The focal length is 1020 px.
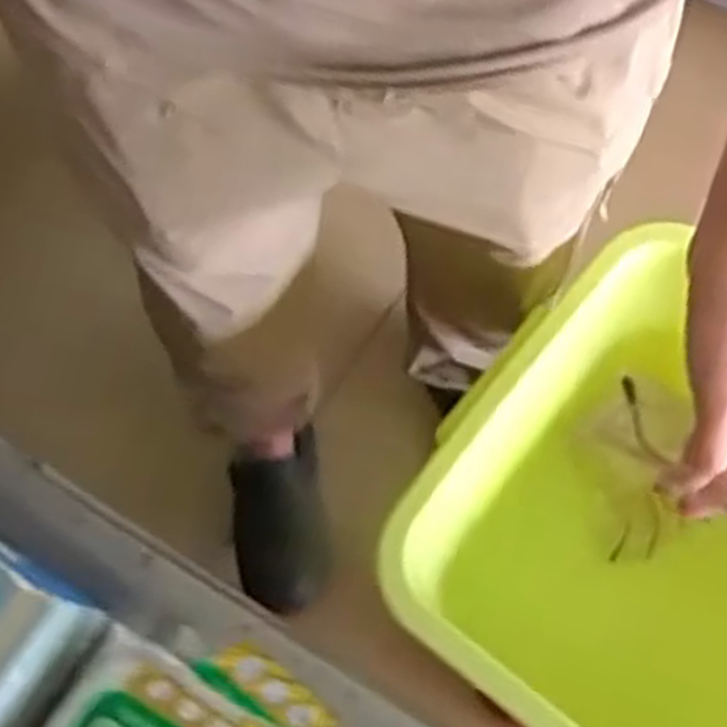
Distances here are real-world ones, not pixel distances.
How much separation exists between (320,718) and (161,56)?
0.382m

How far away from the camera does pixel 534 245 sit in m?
0.745

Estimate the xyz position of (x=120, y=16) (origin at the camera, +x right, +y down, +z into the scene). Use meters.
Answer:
(-0.135, -0.197, 0.596)

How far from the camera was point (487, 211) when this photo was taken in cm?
70.5

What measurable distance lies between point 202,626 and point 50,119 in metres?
1.218

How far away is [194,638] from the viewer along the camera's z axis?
0.572 m

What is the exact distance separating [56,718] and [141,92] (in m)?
0.349

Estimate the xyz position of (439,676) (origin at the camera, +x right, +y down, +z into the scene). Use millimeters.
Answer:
(103, 410, 1349)

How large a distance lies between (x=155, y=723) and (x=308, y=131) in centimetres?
35.9

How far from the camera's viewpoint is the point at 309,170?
2.226 feet

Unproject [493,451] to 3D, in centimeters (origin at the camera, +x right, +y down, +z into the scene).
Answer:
(11.6, 7.7, 89.0)

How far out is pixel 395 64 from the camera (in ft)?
1.952

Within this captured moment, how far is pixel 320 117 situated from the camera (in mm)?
650

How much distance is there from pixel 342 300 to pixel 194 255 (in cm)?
76.7

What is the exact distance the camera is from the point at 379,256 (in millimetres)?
1314

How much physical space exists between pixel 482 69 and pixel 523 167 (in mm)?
87

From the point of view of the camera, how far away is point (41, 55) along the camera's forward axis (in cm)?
156.9

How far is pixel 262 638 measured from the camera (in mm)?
567
